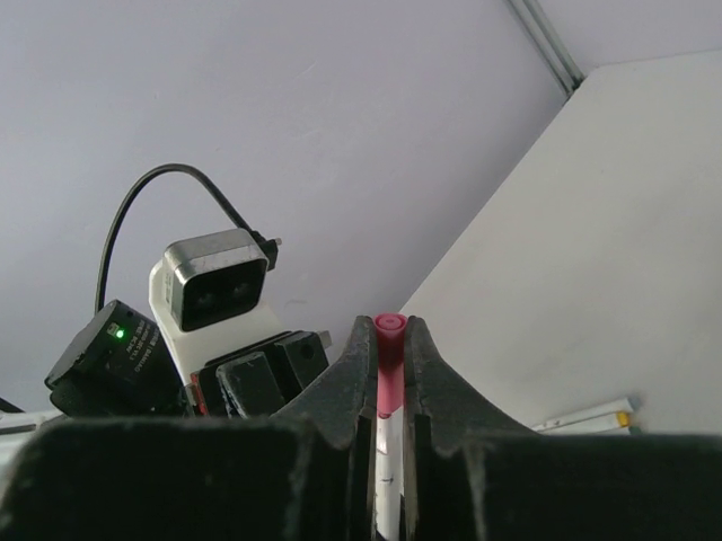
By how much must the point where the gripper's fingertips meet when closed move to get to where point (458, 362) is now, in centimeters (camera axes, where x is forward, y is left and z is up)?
(45.1, -11.2, -9.8)

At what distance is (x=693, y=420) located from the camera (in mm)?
365

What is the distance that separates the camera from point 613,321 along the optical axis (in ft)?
1.548

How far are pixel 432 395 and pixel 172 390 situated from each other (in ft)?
0.815

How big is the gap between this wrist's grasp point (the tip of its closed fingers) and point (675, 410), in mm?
353

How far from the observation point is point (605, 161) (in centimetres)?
62.0

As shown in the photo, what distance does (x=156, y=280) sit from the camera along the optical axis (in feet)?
0.766

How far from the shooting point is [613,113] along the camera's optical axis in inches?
26.36

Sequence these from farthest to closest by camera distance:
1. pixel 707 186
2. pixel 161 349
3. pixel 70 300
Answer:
pixel 70 300 → pixel 707 186 → pixel 161 349

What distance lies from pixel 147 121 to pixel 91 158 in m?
0.081

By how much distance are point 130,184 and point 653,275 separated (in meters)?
0.629

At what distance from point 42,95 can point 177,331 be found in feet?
1.675

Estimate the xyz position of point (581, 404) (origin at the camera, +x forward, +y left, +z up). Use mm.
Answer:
(446, -210, -127)

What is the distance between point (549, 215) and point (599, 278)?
0.148 m

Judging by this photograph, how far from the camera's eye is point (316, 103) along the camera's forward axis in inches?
27.21

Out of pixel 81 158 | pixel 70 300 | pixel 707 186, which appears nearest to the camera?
pixel 707 186

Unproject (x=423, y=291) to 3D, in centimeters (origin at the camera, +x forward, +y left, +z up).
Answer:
(74.8, -9.8, -3.2)

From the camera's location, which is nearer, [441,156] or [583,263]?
[583,263]

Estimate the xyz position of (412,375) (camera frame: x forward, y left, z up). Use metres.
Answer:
(0.098, -0.011, -0.021)

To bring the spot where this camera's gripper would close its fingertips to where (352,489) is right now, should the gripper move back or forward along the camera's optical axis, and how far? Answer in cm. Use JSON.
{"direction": "back", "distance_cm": 9.7}

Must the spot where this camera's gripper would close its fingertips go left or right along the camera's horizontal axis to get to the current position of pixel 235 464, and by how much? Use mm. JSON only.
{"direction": "left", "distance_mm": 19}

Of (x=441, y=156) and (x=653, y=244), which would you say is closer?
(x=653, y=244)

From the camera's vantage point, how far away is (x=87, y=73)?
0.599 meters

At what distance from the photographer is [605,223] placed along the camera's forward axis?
556 millimetres

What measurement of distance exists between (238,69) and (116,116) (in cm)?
16.1

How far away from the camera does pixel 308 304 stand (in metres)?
0.775

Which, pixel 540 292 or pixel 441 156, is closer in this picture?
pixel 540 292
